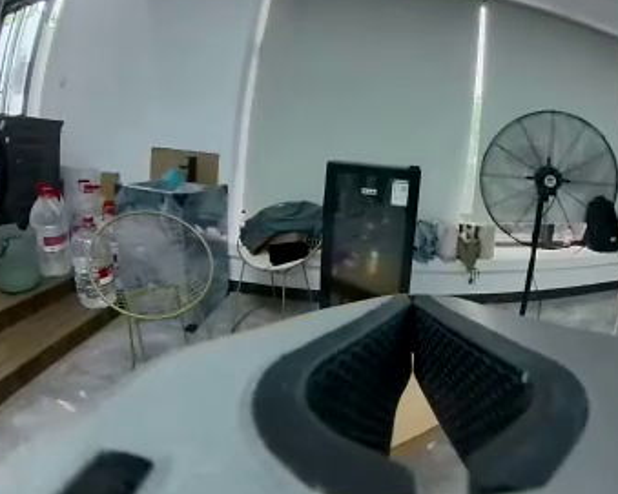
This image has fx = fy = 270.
1. What's the camera depth reading for the point at (164, 257) in m? Digits only.
1.66
2. What's the range from the camera to the point at (467, 212) in m? Digits only.
1.93
3. How far does the camera sit from the point at (573, 11) in m? Digits only.
1.04
4. Compute the norm of the vector from the point at (305, 265) to the point at (587, 245). [m] Digits only.
2.54
5. distance camera the point at (305, 265)
[m] Digits only.
2.09
6. Is the point at (587, 245) nearer to the camera than the point at (478, 59), or the other way round?
point at (478, 59)
7. Range to the point at (600, 217) in m? Digits only.
1.60
8. Roughly how far is the point at (478, 59) from the point at (600, 217) in the actual scene in m? Digits only.
1.90
